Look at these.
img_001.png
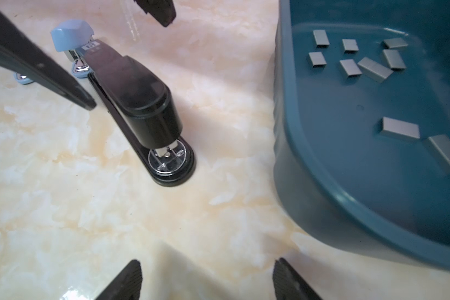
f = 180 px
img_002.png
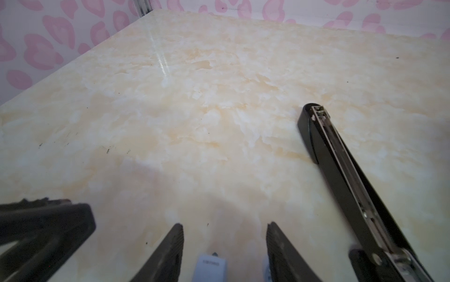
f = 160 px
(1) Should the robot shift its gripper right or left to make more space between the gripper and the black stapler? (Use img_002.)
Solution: left
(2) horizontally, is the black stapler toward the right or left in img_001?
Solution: left
